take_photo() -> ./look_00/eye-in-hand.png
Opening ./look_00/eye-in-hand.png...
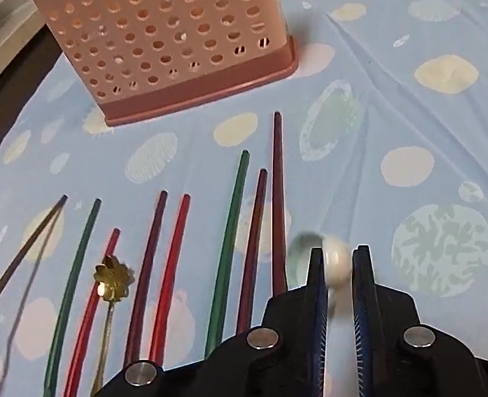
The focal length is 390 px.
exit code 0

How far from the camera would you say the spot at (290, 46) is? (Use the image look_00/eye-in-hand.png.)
30.6 centimetres
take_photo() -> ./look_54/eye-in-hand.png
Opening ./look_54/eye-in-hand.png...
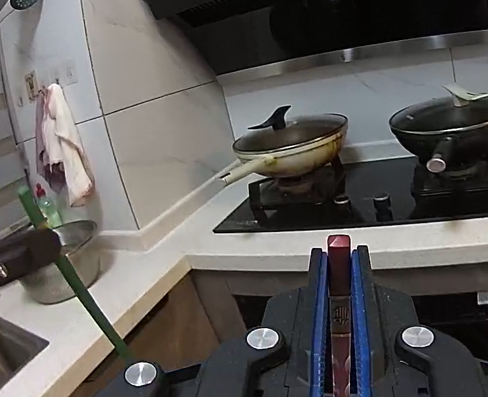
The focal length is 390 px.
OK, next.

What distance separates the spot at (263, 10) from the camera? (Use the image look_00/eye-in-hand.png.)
26.1 centimetres
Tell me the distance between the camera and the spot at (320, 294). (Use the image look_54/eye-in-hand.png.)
9.7 centimetres
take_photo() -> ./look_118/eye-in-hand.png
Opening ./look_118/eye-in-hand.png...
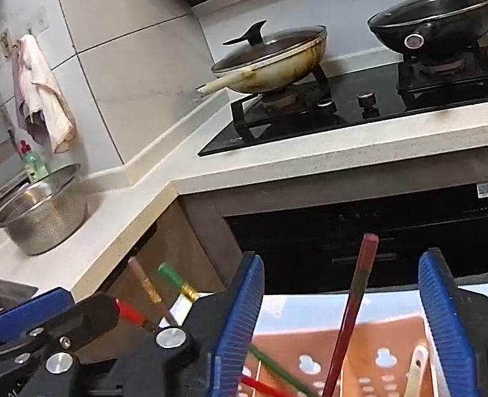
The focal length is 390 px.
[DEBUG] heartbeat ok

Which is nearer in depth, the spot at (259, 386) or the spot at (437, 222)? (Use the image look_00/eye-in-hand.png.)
the spot at (259, 386)
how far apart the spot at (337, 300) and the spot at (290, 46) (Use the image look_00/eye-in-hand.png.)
21.7 centimetres
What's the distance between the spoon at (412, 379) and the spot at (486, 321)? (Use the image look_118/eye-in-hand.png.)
21.0 centimetres
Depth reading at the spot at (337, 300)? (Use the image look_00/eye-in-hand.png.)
17.4 centimetres
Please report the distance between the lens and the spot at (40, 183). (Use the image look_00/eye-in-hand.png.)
33.9 centimetres
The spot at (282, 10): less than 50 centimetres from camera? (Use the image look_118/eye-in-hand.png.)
no
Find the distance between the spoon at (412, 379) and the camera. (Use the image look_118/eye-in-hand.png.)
25.0 centimetres
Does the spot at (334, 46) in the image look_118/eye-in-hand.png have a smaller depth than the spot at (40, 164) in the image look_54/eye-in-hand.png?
no
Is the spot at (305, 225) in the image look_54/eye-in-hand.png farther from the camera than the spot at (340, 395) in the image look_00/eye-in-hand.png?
yes
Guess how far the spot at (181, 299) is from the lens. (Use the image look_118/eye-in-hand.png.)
57.4 centimetres
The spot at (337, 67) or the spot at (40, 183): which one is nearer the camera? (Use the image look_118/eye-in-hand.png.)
the spot at (40, 183)
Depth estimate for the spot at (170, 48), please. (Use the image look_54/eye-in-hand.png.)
112.7 centimetres
